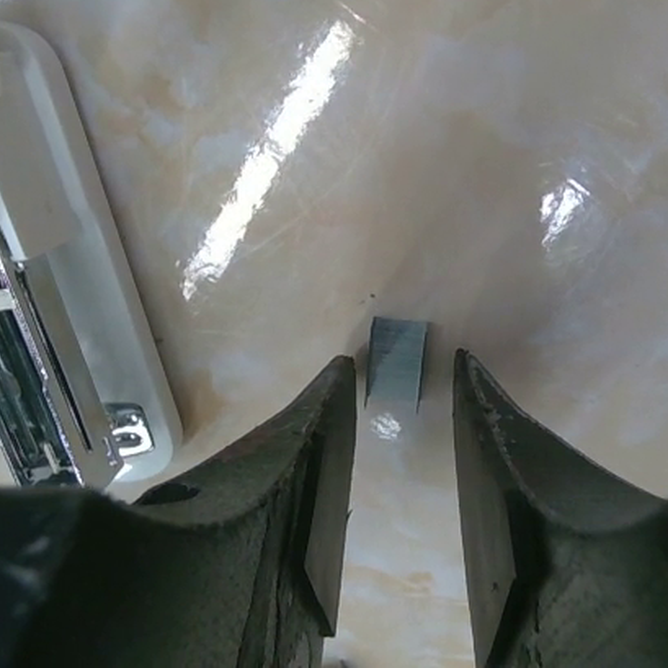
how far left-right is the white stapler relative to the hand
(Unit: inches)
Centering the tool tip on the white stapler calls for a sideways translation of 2.8 inches left.
